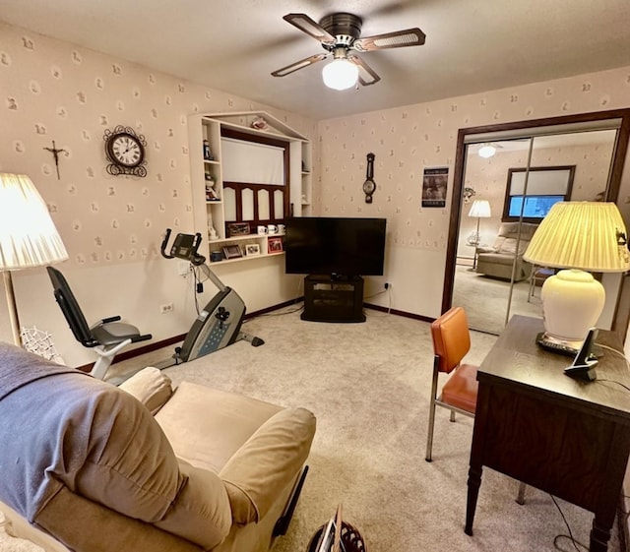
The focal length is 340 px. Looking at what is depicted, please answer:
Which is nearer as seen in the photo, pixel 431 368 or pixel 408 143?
pixel 431 368

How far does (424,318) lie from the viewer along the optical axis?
415 centimetres

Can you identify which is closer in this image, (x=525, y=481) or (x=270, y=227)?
(x=525, y=481)

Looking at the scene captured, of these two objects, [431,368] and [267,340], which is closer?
[431,368]

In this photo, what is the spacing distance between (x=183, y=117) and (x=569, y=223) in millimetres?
3149

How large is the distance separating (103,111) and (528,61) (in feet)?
10.8

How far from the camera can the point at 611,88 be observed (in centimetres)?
280

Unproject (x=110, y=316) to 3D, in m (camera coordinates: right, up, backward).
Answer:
(-1.75, -0.35, -2.92)

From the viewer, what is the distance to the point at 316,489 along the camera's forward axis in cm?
172

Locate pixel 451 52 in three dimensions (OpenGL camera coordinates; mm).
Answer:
(992, 1626, -2479)

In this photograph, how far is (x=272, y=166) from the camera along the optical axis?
416cm

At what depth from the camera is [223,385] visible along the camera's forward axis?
8.77 ft

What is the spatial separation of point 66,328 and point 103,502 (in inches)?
101

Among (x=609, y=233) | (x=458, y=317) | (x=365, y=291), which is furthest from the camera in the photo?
(x=365, y=291)

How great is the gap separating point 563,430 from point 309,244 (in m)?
3.16

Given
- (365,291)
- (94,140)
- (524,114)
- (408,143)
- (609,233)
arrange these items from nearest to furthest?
(609,233) → (94,140) → (524,114) → (408,143) → (365,291)

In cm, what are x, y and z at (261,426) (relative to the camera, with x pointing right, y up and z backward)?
(-22, -62, -141)

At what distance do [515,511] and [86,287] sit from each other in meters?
3.17

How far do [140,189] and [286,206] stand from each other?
1.87 metres

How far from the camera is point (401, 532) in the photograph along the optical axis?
149 centimetres

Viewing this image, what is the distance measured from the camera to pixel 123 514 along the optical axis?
664 mm

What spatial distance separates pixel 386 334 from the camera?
3.76 meters

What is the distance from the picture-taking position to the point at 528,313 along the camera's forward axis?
346cm
